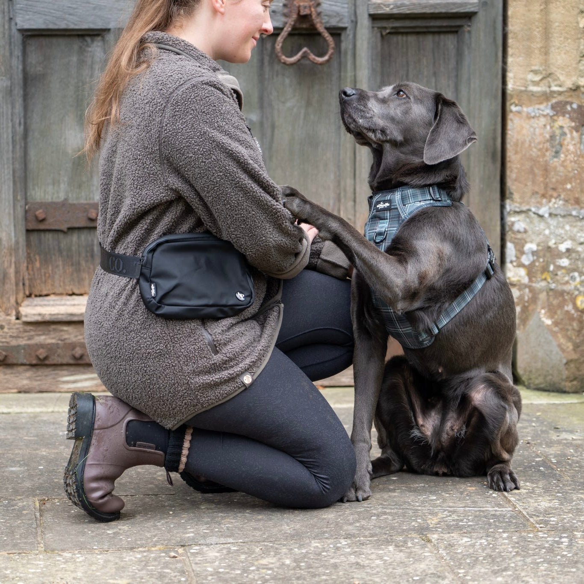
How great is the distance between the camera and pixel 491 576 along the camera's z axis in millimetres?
2008

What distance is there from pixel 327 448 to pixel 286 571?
1.61ft

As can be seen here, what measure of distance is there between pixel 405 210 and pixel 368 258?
0.34 m

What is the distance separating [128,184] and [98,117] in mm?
273

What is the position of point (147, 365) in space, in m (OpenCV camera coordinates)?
(-0.41, 0.21, 2.34)

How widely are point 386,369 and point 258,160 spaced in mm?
1012

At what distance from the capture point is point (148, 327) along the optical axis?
2332 mm

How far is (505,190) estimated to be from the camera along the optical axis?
13.4ft

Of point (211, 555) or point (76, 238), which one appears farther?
point (76, 238)

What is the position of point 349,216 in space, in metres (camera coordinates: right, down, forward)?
(0.29, -0.38, 4.13)

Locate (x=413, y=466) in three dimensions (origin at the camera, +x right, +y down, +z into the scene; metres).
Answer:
(0.43, 0.61, 2.92)

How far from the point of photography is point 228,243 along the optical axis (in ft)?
7.84

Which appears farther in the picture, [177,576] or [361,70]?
[361,70]

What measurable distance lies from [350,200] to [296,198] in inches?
62.1

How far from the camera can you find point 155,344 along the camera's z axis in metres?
2.33

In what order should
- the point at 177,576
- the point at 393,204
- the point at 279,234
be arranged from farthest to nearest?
1. the point at 393,204
2. the point at 279,234
3. the point at 177,576

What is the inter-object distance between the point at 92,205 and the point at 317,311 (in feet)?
5.72

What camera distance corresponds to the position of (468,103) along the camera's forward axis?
4.06 meters

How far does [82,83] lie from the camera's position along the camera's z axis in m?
3.99

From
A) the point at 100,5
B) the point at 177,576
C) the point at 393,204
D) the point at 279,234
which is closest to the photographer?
the point at 177,576

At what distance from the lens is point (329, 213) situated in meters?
2.61

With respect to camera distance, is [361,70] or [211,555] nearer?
[211,555]

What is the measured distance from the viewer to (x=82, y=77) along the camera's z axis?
3980 millimetres
